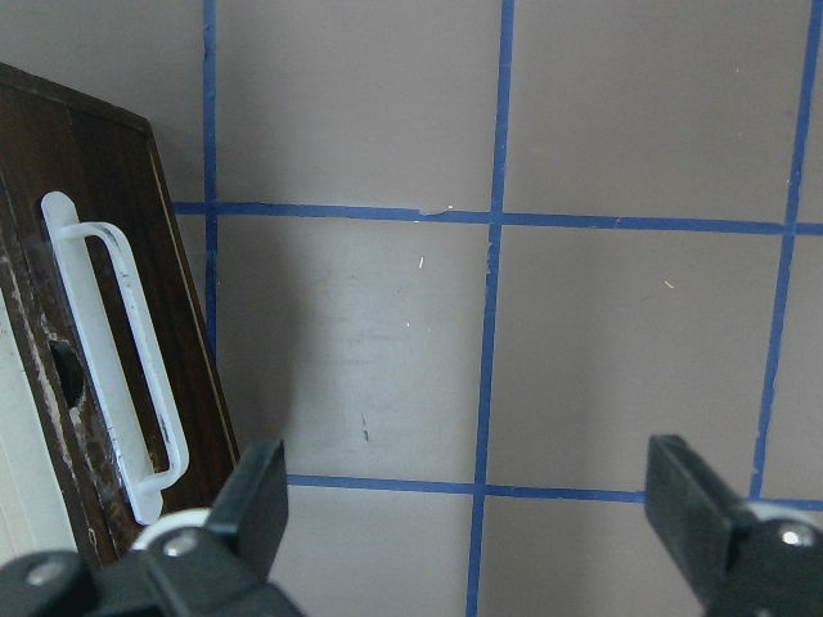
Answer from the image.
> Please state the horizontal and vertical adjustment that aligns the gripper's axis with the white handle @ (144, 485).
18.1 cm left / 10.8 cm down
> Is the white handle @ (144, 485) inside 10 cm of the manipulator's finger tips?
no
